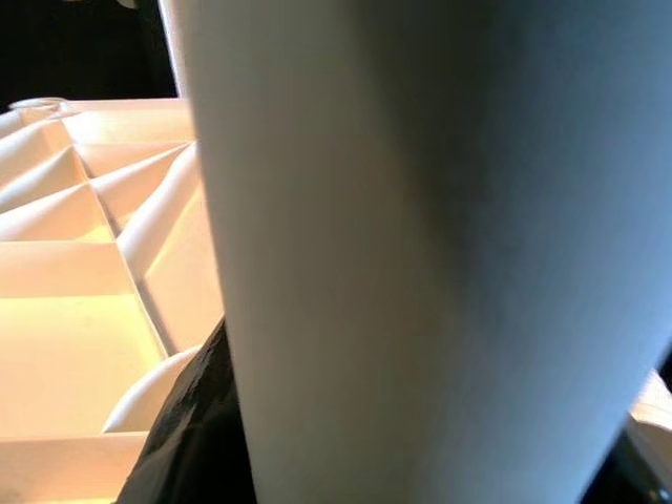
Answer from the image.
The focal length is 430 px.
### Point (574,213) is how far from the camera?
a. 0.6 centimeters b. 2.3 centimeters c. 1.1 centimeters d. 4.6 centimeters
d.

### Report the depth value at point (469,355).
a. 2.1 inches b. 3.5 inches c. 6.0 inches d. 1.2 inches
a.

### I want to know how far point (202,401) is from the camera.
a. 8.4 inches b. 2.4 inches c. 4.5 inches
b.

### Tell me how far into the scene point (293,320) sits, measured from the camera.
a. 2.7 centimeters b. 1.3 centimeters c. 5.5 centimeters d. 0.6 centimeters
c.

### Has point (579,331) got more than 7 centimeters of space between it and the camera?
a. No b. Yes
a.

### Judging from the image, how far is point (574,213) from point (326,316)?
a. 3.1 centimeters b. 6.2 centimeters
a.

